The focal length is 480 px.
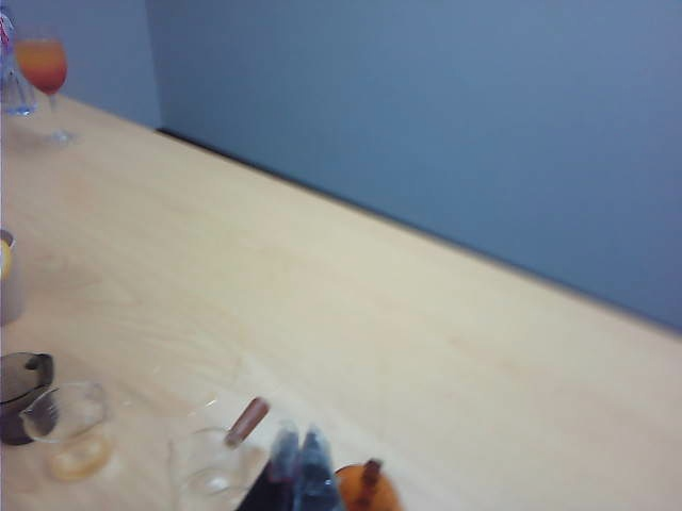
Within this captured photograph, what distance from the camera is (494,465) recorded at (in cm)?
46.4

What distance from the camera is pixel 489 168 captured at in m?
1.783

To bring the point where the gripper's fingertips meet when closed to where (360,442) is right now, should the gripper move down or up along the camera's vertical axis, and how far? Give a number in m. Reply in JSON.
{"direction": "down", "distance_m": 0.145}

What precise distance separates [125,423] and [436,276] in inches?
17.08

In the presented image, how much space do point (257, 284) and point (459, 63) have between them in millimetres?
1336

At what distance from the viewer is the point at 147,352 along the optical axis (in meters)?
0.534

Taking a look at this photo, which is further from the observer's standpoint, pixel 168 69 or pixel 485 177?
pixel 168 69

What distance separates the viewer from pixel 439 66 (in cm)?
170.7

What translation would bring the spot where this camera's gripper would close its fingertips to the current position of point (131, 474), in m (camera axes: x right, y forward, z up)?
(-0.177, 0.325, -0.154)

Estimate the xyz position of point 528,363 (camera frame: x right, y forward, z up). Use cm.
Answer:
(21.5, 57.7, -13.0)

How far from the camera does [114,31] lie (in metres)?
2.310

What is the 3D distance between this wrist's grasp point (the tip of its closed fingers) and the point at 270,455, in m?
0.388

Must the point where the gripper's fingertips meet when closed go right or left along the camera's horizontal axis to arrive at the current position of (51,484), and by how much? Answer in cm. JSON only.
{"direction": "left", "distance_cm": 23.9}

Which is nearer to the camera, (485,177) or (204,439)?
(204,439)

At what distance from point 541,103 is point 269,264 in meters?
1.276

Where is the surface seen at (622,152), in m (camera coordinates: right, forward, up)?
(0.864, 1.527, 0.318)

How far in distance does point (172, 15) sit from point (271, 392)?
2338 millimetres

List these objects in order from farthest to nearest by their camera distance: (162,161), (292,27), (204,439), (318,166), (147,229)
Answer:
1. (318,166)
2. (292,27)
3. (162,161)
4. (147,229)
5. (204,439)

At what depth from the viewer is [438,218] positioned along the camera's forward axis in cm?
199.8

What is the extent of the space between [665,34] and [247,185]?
1240 millimetres

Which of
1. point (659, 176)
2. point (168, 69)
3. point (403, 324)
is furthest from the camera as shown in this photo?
point (168, 69)

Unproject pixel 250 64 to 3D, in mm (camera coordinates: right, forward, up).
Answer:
(-426, 2153, 840)

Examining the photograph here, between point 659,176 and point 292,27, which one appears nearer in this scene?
point 659,176

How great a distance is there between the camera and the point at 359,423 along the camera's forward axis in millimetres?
487

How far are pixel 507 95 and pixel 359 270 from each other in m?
1.209

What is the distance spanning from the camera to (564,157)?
5.333 feet

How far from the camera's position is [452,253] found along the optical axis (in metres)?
0.753
